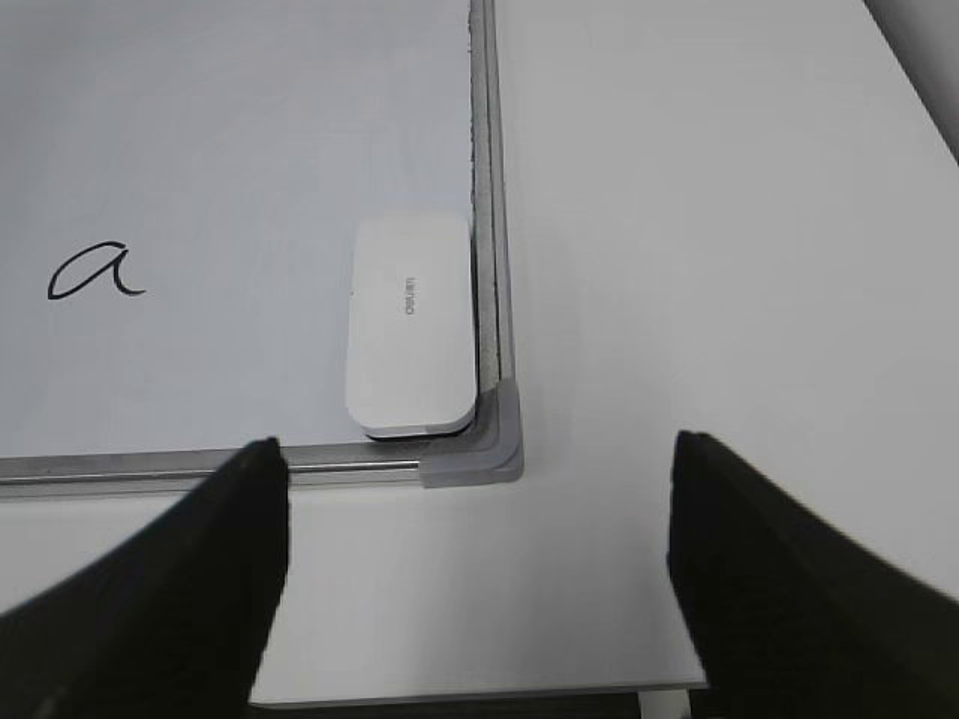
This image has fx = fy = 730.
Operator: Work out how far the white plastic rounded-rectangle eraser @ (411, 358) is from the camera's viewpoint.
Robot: 34.5 cm
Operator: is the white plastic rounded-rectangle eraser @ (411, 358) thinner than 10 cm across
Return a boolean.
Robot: True
